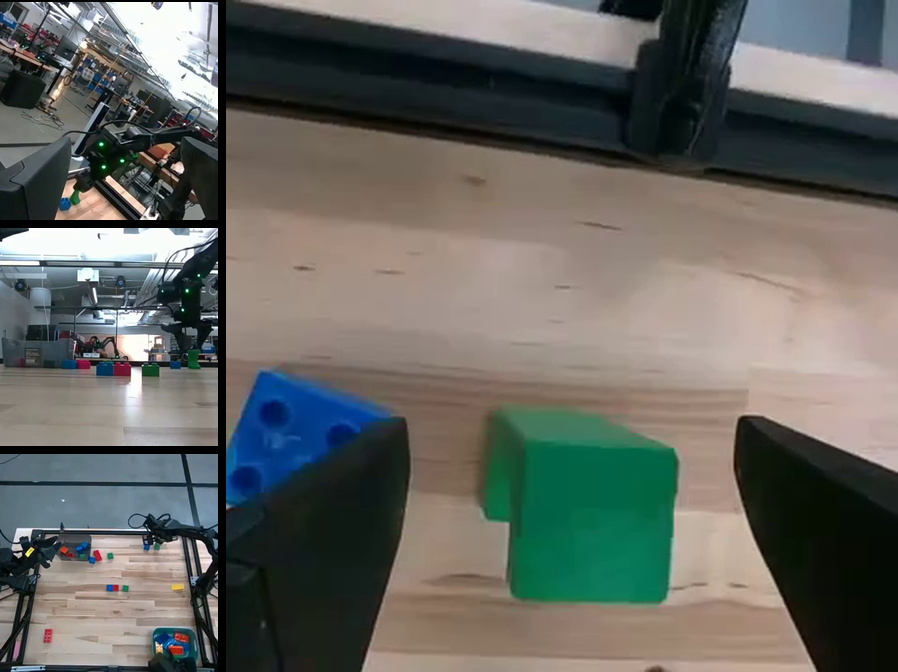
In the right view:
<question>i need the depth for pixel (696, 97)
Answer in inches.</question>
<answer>5.9 in.</answer>
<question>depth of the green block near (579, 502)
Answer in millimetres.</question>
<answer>112 mm.</answer>
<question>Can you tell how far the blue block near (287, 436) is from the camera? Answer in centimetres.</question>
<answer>13.7 cm.</answer>
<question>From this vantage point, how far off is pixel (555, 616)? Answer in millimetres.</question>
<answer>171 mm.</answer>
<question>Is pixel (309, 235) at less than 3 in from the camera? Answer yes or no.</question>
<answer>No.</answer>
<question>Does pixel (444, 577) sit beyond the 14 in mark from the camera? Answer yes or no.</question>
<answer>No.</answer>
